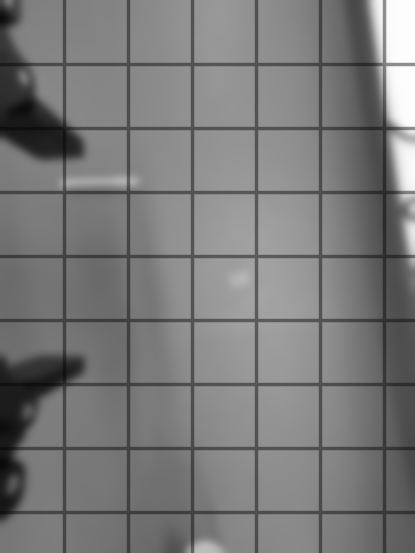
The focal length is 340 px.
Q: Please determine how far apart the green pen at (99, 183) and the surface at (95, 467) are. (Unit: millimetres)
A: 484 millimeters
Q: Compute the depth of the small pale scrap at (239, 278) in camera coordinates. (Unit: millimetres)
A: 565 millimeters
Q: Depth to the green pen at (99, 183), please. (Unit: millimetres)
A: 579 millimeters
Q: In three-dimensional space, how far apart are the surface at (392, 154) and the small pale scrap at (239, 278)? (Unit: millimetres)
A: 324 millimeters
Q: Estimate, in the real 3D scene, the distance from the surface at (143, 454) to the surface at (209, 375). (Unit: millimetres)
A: 173 millimeters
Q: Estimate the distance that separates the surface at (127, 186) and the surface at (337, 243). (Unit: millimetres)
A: 371 millimeters
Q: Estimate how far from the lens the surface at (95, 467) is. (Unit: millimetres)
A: 560 millimeters
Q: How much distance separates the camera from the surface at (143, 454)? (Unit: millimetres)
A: 557 millimeters
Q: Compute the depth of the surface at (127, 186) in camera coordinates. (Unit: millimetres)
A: 580 millimeters
